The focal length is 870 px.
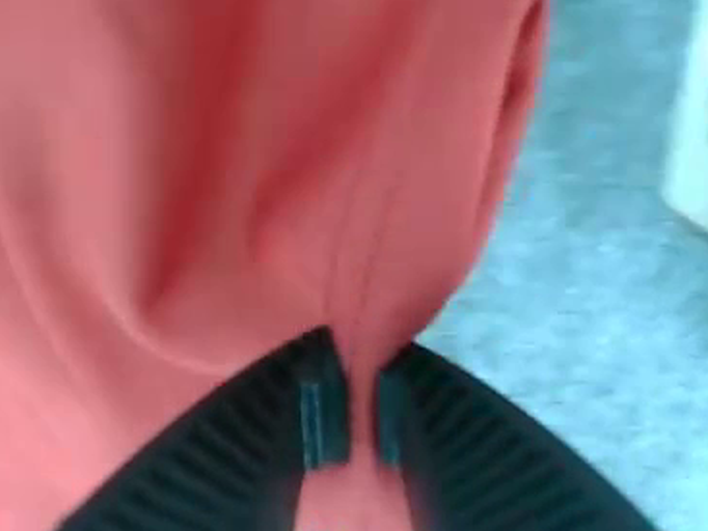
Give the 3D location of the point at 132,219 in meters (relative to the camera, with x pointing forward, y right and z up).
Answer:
(0.145, -0.036, 0.008)

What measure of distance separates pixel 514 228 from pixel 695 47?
4.9 cm

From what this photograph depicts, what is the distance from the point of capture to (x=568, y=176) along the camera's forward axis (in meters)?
0.17

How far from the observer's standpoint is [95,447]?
171mm

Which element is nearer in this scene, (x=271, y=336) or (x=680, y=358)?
(x=271, y=336)

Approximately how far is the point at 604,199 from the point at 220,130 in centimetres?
7.8

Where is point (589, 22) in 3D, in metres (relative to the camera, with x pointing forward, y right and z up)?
(0.152, 0.042, 0.044)

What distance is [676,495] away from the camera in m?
0.21

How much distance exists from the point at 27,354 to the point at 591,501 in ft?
0.36

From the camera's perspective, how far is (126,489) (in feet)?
0.32

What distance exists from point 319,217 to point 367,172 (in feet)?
0.04

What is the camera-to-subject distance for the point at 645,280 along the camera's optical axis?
0.596ft

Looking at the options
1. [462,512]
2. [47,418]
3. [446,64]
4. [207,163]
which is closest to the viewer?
[462,512]

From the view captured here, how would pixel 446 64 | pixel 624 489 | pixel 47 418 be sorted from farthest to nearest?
pixel 624 489 → pixel 47 418 → pixel 446 64

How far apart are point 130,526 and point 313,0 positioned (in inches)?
3.10

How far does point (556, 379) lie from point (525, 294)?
2.5 centimetres

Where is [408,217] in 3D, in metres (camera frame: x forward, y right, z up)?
(0.128, 0.008, 0.007)

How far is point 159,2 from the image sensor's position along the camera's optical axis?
0.432 feet

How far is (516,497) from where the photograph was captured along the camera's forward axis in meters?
0.10

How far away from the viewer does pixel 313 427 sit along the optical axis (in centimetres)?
11.9

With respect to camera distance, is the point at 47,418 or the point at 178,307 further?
the point at 47,418

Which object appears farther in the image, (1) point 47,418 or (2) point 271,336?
(1) point 47,418

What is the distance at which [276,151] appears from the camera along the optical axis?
141 millimetres
